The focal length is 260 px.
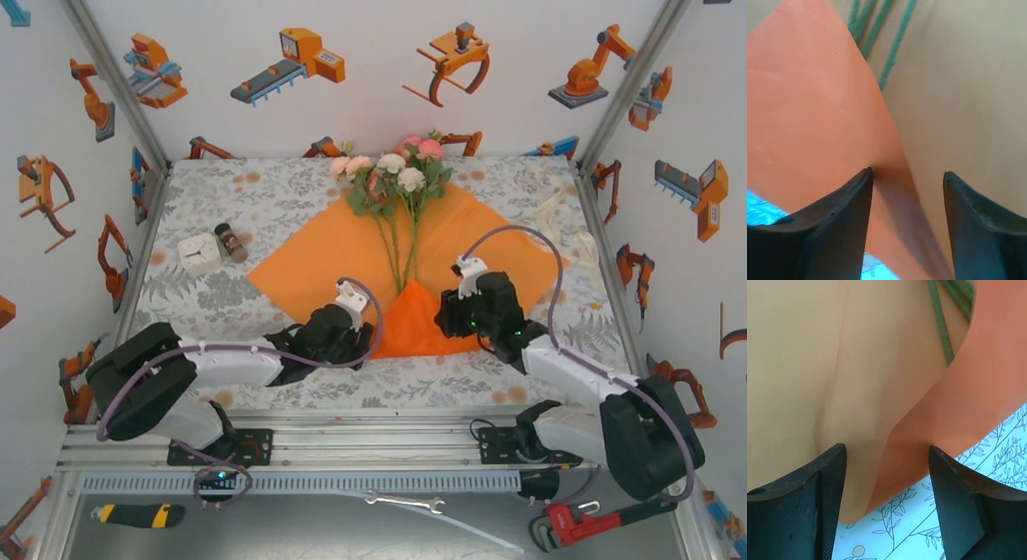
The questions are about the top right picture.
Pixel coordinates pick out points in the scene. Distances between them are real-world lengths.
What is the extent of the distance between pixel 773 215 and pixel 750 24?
0.553ft

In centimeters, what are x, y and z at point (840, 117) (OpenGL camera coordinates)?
(-3.7, 1.8, -20.9)

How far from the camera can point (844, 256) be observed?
9.1cm

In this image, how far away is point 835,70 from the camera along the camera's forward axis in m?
0.209

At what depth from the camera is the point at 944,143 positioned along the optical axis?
7.23 inches

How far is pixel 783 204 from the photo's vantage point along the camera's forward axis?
220mm

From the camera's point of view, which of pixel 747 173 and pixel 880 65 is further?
pixel 747 173

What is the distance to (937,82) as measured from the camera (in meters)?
0.187

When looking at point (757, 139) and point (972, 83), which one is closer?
point (972, 83)

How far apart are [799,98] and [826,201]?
14.2 cm

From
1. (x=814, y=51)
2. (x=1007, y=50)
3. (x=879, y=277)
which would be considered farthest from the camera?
(x=814, y=51)

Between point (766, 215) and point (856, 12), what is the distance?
0.609 feet

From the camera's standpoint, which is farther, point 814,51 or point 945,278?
point 814,51

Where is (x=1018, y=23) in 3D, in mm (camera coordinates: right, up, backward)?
(92, 82, -171)

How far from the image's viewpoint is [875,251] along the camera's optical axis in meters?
0.196

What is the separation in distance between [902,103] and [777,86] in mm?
111

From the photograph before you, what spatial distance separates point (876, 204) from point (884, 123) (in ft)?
0.202

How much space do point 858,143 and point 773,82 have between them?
94 millimetres

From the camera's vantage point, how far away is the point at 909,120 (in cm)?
19.2

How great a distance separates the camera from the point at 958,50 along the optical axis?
0.600 ft

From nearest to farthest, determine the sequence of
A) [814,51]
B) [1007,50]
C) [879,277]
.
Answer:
[1007,50], [879,277], [814,51]

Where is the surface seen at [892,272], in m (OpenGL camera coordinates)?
(0.004, -0.101, -0.192)

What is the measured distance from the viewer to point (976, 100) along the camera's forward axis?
178 millimetres
